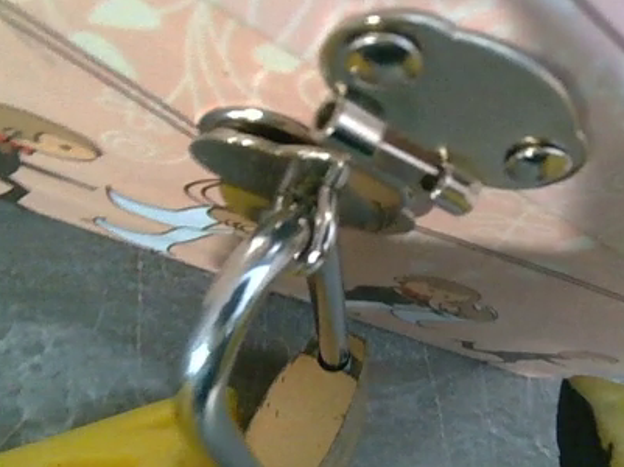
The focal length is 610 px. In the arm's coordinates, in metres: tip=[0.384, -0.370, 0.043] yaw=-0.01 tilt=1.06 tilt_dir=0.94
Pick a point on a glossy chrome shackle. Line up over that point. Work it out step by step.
Glossy chrome shackle: pixel (217, 332)
Spot straight below the gripper: (383, 411)
Error right in the image ≈ -0.043 m
Error up in the image ≈ 0.008 m
Image right, in the arm's axes = (cos(yaw), sin(yaw)) = (cos(-0.01), sin(-0.01)) = (1.000, -0.010)
Image up, in the arm's axes = (-sin(yaw), cos(yaw)) = (0.010, 1.000)
Move = error right × image right + error up × image up = -0.043 × (1.000, -0.010) + 0.008 × (0.010, 1.000) = (-0.043, 0.008) m
Target = tip + move = (0.384, -0.370) + (-0.043, 0.008) = (0.341, -0.362) m
Distance to move = √((-0.043)² + 0.008²) = 0.044 m
Already lined up (within 0.02 m)? 0.044 ≥ 0.02, so no
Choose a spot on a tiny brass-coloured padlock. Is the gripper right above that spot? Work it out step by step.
Tiny brass-coloured padlock: pixel (305, 408)
Spot straight below the gripper: (383, 411)
Error right in the image ≈ -0.014 m
Error up in the image ≈ 0.001 m
Image right, in the arm's axes = (cos(yaw), sin(yaw)) = (cos(-0.01), sin(-0.01)) = (1.000, -0.010)
Image up, in the arm's axes = (-sin(yaw), cos(yaw)) = (0.010, 1.000)
Move = error right × image right + error up × image up = -0.014 × (1.000, -0.010) + 0.001 × (0.010, 1.000) = (-0.014, 0.001) m
Target = tip + move = (0.384, -0.370) + (-0.014, 0.001) = (0.370, -0.369) m
Distance to move = √((-0.014)² + 0.001²) = 0.014 m
Lined up (within 0.02 m)? 0.014 < 0.02, so yes
